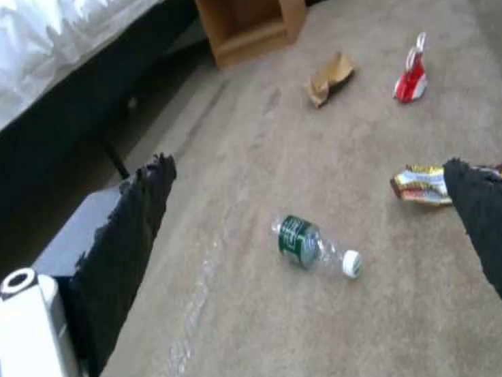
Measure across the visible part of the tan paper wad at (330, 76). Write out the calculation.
Actual span ≈ 17.1 cm
Edges: (309, 98), (349, 58)
Apparent span = √((349 − 309)² + (98 − 58)²) = 57 px
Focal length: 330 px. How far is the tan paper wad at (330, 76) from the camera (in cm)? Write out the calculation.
Distance = focal length × actual span / apparent span = 330 × 17.1 / 57 = 99.0 cm
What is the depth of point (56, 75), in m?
0.94
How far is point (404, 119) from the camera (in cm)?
79.7
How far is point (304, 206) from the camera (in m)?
0.73
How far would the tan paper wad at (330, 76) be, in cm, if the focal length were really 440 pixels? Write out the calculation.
Distance = focal length × actual span / apparent span = 440 × 17.1 / 57 = 132.0 cm
